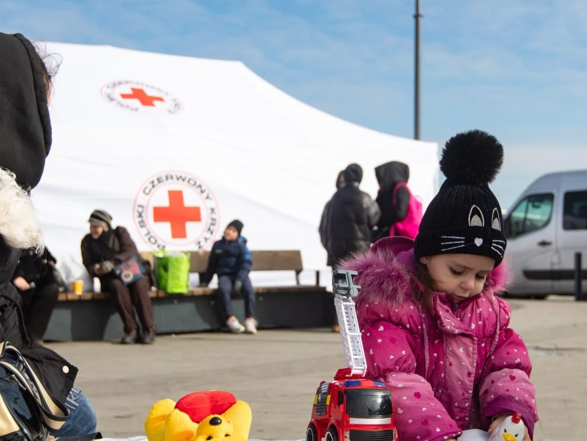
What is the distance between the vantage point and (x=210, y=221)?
414 inches

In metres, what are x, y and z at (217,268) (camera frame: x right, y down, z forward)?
(-0.88, 0.56, 9.66)

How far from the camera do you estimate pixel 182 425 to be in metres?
2.20

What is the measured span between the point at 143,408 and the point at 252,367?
182 centimetres

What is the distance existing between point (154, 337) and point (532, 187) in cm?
962

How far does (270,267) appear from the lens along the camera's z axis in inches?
424

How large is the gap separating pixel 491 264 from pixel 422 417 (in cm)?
54

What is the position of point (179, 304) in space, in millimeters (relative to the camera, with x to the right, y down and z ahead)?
(-1317, 964, 9622)

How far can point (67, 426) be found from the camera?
253cm

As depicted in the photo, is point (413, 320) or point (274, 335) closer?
point (413, 320)

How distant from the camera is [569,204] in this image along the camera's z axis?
15.5m

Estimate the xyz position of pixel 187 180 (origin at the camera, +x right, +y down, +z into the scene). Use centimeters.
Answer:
(-132, -49, 1037)

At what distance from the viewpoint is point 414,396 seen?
94.0 inches

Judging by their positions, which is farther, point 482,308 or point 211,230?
point 211,230

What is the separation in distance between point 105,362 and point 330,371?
2.04m

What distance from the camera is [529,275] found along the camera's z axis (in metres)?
15.8

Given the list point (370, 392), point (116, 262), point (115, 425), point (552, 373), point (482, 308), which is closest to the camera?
point (370, 392)

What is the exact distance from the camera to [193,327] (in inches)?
382

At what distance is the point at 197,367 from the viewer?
22.5ft

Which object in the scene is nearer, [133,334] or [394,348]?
[394,348]

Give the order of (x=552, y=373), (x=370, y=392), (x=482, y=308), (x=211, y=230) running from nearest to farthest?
1. (x=370, y=392)
2. (x=482, y=308)
3. (x=552, y=373)
4. (x=211, y=230)

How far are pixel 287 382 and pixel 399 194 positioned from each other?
333 centimetres

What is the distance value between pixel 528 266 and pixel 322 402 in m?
14.0
